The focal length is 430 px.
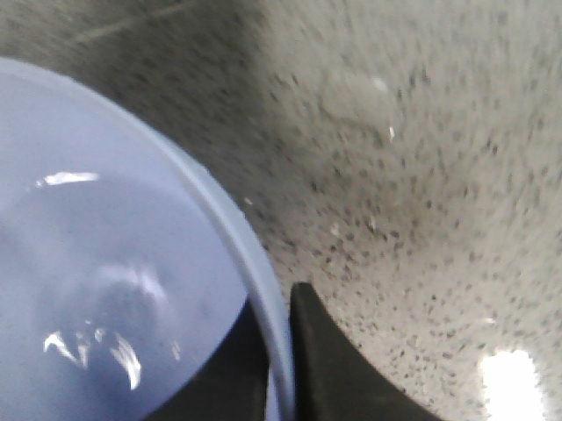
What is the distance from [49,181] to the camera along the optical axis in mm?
152

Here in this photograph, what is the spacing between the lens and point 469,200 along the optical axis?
0.152 metres

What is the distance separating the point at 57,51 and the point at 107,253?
0.087 metres

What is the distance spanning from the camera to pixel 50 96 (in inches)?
5.31

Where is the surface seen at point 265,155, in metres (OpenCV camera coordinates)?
(-0.007, -0.018, 0.164)

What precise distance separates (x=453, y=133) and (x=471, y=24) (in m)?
0.038

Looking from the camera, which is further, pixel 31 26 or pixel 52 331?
pixel 31 26

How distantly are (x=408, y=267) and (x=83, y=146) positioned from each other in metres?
0.121

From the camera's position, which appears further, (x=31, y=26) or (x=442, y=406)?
(x=31, y=26)

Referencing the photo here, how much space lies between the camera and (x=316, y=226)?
161mm

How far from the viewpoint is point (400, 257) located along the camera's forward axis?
0.156 m

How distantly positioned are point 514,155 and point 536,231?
0.089 feet

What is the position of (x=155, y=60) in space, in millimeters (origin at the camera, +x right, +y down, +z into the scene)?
(-51, -56, 170)

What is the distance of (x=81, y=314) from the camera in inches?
6.27

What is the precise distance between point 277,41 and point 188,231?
78 millimetres

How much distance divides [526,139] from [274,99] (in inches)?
3.52

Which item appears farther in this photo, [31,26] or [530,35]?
[31,26]

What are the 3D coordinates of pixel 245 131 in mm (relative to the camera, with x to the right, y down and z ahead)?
(-15, -27, 165)

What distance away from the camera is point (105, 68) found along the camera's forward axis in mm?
174

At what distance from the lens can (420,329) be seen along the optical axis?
156 mm

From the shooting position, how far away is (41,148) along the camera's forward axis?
5.67 inches
